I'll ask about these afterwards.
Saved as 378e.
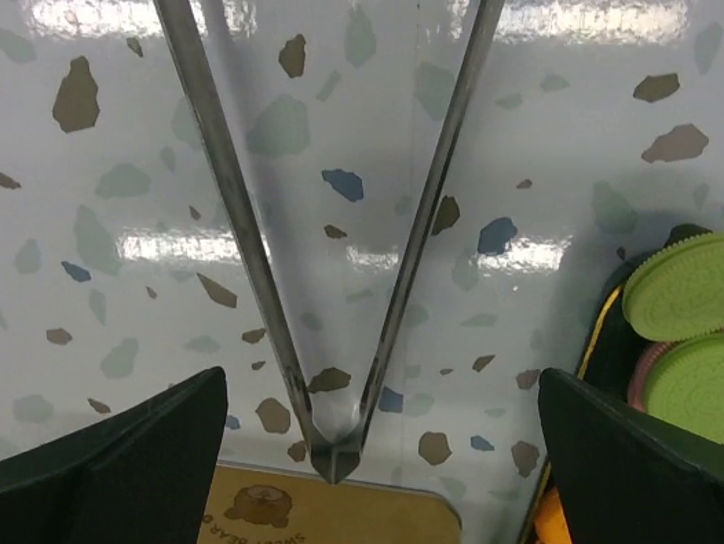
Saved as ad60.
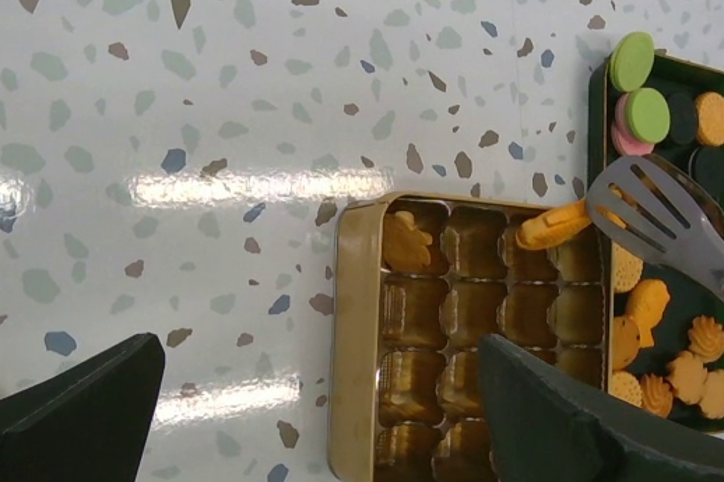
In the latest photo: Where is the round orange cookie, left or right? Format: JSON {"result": "right"}
